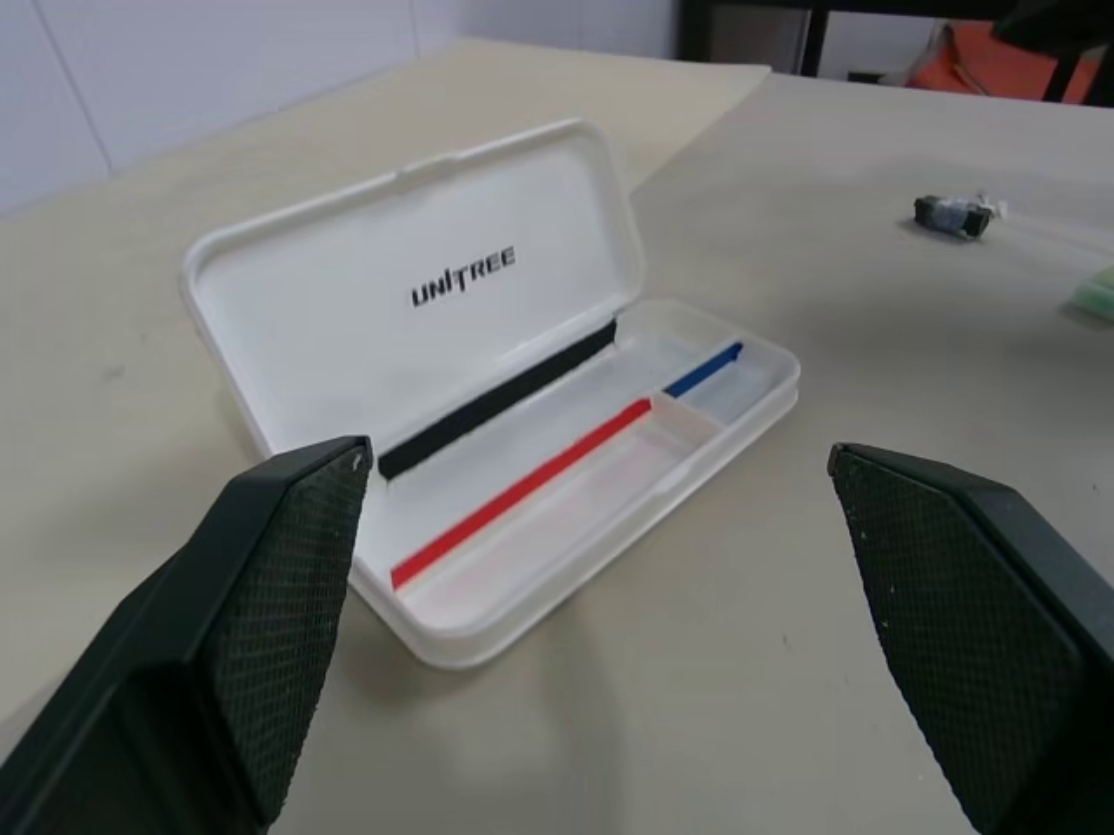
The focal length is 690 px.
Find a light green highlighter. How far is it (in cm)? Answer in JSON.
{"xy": [1092, 296], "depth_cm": 33.5}
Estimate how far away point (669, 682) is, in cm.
19.6
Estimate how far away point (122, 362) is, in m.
0.34
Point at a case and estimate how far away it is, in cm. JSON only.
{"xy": [442, 308], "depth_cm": 26.2}
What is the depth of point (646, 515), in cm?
23.6
